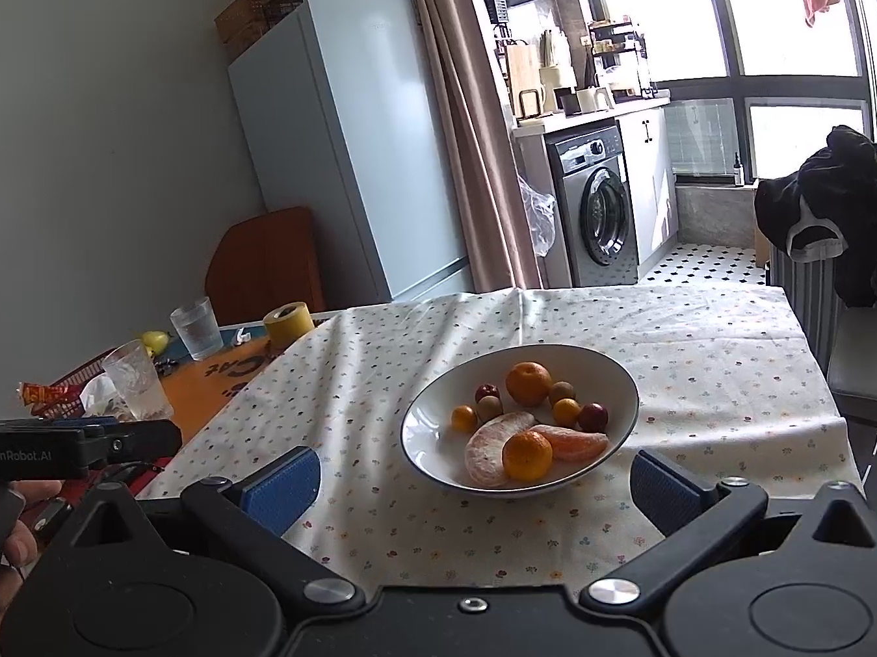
(1) If the small orange seen at (525,453) tows the yellow tape roll behind it, which way is the pair heading in the image, left or right? Format: JSON
Solution: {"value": "right"}
(2) Would the claim 'the large orange seen at (529,383) sits to the left of the yellow tape roll from the camera's view' be accurate? Format: JSON
Solution: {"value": "no"}
(3) Would the test x < width / 2 evaluate to true for the white bowl seen at (597,377)? Format: JSON
Solution: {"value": "no"}
